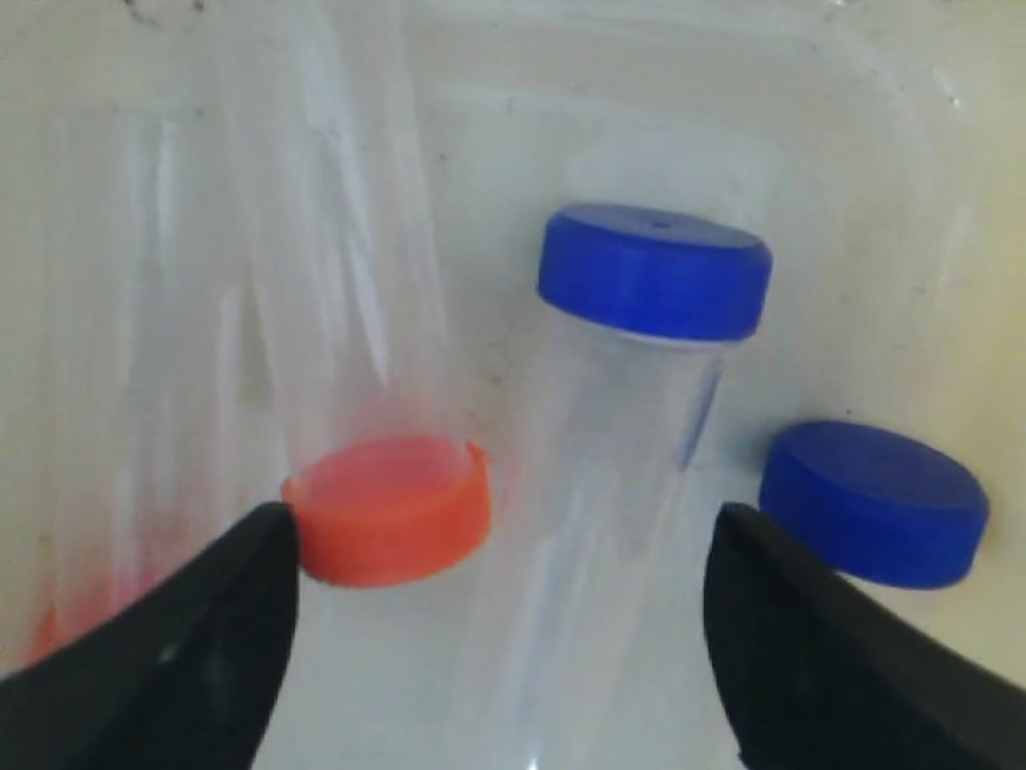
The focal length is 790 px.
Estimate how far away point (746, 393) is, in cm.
14.7
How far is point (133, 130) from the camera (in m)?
0.131
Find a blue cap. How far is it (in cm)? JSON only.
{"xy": [643, 271], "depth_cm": 11.8}
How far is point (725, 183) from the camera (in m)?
0.136
